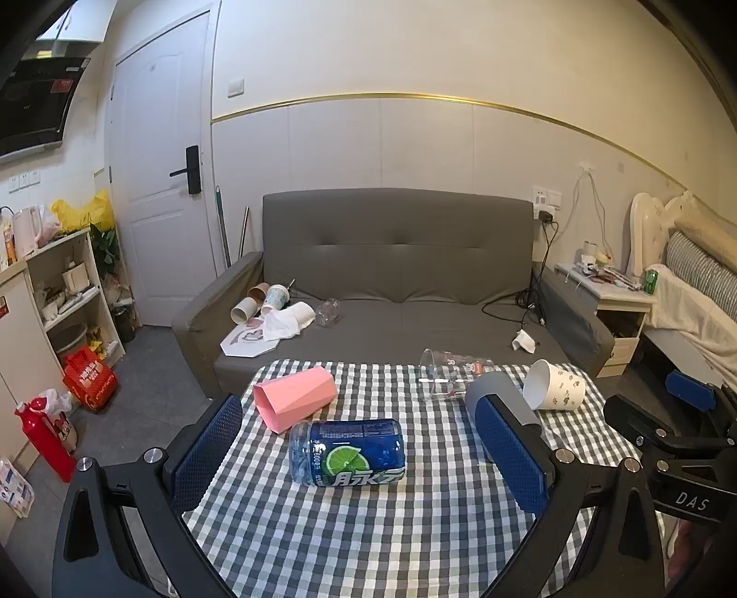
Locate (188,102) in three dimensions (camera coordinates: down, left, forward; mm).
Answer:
(-1080, 864, 936)

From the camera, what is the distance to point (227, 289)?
37.47 inches

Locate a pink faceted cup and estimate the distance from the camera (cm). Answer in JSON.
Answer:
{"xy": [295, 399], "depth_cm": 31.8}

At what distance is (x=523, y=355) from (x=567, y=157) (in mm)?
985

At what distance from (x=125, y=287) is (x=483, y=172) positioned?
2.22m

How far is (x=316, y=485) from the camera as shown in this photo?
24.2 centimetres

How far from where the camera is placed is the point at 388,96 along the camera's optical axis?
2.998ft

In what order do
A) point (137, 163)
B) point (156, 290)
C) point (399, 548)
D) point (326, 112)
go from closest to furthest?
point (399, 548), point (326, 112), point (137, 163), point (156, 290)

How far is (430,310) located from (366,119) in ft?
2.73

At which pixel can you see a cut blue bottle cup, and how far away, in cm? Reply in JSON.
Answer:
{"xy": [348, 451], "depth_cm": 24.1}

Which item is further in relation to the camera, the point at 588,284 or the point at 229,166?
the point at 229,166

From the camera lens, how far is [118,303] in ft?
4.60

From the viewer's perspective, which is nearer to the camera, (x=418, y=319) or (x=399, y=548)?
(x=399, y=548)

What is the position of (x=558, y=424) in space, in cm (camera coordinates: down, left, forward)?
(15.5, -28.3, 30.5)

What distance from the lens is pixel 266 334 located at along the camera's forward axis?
91.7 cm

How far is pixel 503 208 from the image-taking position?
0.99m

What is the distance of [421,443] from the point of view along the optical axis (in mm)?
314

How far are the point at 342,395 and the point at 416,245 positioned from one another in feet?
2.69

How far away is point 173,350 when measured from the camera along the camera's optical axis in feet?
4.50
